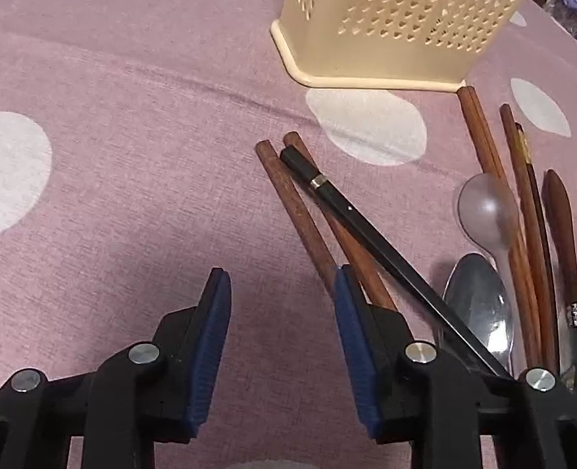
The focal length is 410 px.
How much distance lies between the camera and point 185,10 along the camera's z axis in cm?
21.7

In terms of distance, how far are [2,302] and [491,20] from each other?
282 mm

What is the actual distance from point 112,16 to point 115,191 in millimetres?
127

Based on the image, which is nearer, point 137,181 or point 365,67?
point 137,181

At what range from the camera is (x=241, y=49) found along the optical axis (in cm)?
21.1

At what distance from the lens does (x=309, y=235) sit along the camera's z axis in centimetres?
16.1

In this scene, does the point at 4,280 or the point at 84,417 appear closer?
the point at 84,417

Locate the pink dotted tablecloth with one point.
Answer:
(52, 75)

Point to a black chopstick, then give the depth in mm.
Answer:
(388,254), 156 mm

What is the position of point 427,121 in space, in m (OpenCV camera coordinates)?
(0.082, -0.064, 0.220)

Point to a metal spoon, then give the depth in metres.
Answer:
[480,306], 0.148 metres

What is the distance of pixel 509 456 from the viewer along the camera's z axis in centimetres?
6.2

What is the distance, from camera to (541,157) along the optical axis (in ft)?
0.783

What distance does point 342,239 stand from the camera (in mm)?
164

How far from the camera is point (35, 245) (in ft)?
0.431

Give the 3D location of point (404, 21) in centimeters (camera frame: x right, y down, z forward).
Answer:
(6.2, -11.0, 18.4)

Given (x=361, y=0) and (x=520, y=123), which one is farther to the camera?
(x=520, y=123)

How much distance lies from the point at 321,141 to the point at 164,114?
7.6 centimetres

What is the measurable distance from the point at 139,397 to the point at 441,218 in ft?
0.530

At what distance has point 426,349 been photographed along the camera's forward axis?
0.259 feet
